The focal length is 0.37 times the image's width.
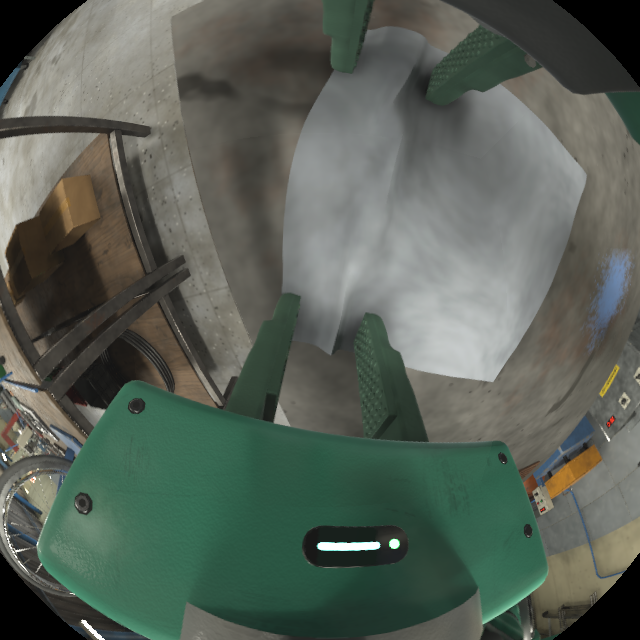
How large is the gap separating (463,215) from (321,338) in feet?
0.348

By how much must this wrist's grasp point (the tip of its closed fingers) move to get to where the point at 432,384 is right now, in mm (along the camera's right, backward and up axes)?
(80, -16, -55)

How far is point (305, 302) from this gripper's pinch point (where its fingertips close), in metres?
0.020

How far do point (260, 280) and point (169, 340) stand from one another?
3.374 feet

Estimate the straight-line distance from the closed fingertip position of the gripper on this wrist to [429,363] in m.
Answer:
0.078

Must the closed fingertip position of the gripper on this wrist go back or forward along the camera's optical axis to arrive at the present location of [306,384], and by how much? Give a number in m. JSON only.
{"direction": "forward", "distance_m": 0.019}

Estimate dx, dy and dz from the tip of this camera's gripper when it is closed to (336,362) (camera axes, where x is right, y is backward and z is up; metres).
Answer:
(0.005, -0.008, -0.034)

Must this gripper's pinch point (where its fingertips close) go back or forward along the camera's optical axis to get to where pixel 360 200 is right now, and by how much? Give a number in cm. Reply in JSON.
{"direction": "back", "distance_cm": 4.7}

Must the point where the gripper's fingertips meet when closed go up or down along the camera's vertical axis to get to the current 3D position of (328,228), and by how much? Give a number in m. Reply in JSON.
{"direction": "up", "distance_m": 0.038}

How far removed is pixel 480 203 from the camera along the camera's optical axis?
96mm

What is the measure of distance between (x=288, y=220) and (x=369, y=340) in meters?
0.070

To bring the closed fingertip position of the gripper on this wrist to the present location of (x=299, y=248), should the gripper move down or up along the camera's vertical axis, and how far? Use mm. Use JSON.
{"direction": "up", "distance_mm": 29}

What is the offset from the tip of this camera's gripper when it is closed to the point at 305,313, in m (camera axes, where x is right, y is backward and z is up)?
(-0.014, 0.011, -0.003)

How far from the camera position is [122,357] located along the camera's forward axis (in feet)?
3.325

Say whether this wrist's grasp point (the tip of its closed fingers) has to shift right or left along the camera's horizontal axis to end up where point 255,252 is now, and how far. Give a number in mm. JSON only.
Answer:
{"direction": "left", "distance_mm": 39}

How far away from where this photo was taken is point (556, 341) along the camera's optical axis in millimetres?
139

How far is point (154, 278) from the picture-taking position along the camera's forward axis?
2.536ft

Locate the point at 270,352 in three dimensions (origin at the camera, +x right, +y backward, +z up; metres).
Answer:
(-0.017, -0.082, -0.011)

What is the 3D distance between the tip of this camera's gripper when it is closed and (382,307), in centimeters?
3.3

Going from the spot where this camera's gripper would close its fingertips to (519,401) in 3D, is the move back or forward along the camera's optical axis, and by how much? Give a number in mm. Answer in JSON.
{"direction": "forward", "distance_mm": 32}
